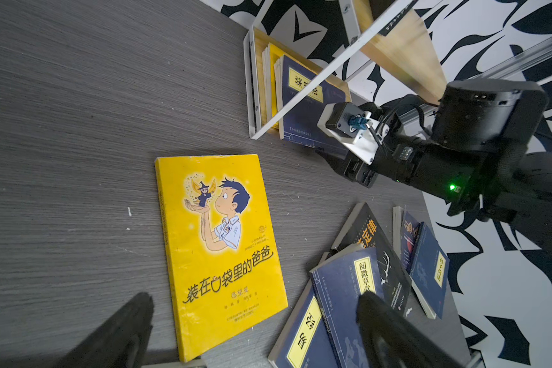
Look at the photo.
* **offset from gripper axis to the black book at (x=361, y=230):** 228 millimeters to the right; 194 millimeters down
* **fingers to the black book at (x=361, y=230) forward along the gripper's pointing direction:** 292 millimeters
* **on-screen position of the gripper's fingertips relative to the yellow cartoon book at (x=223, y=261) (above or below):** below
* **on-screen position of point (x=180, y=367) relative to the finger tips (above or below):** below
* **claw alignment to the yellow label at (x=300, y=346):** 67 millimeters to the right; 238 millimeters down
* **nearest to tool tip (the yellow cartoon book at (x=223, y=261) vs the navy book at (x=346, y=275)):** the yellow cartoon book
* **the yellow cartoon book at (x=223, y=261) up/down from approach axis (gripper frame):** 115 millimeters down
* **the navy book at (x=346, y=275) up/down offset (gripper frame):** 210 millimeters down
